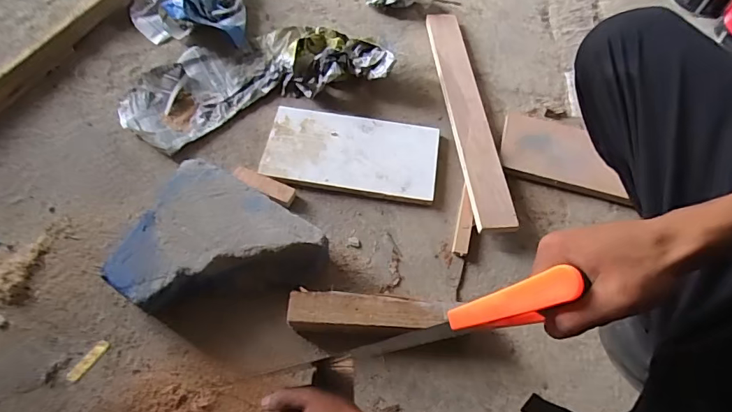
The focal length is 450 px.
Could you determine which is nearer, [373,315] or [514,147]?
[373,315]

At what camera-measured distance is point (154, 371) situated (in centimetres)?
56.5

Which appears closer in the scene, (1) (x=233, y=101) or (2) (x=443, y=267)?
(2) (x=443, y=267)

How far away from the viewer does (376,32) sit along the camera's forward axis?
864 millimetres

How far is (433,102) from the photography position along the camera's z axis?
786mm

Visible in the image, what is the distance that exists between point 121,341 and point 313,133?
15.82 inches

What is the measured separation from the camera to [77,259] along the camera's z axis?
2.067 ft

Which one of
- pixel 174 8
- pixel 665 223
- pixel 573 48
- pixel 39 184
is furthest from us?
pixel 573 48

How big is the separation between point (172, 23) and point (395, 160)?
48.8 cm

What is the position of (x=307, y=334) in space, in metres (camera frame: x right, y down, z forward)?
(-0.077, 0.171, 0.592)

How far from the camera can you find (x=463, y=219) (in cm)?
66.5

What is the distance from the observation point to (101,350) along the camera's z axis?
1.892ft

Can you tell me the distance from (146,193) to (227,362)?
11.46 inches

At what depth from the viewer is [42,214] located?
0.658m

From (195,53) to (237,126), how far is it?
0.178 m

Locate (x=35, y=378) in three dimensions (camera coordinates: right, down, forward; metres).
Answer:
(-0.413, 0.215, 0.559)

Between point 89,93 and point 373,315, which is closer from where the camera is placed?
point 373,315

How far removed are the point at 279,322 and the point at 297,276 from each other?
0.216ft

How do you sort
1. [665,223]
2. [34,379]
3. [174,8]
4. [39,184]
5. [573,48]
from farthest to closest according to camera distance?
1. [573,48]
2. [174,8]
3. [39,184]
4. [34,379]
5. [665,223]

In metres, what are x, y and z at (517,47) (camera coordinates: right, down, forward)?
(0.291, -0.306, 0.861)

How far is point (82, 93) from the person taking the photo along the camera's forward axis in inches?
30.10

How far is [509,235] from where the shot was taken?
668mm

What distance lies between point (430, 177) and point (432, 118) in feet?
0.435
